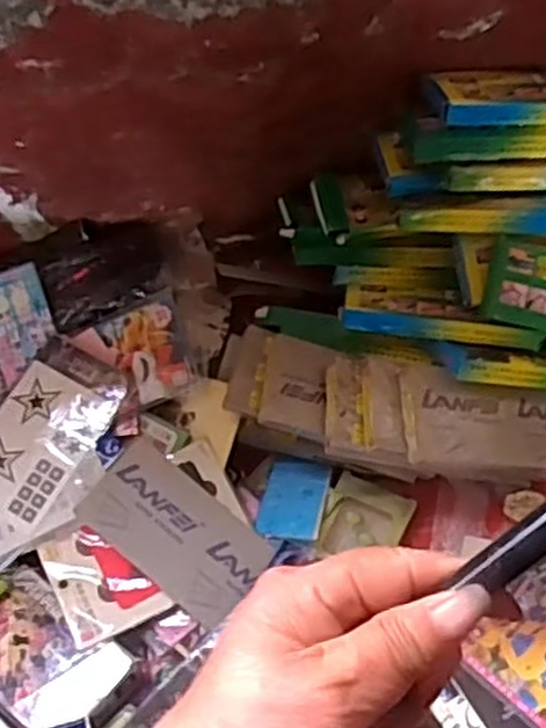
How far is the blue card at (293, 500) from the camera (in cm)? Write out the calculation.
Opposite edges: (302, 461), (284, 540)
Actual size ~ 7.6 cm
Size in pixels = sqrt((302 - 284)**2 + (540 - 461)**2) = 81 px
Focal length ~ 840 px
Depth = focal length * actual size / size in pixels = 840 * 7.6 / 81 = 78.8 cm
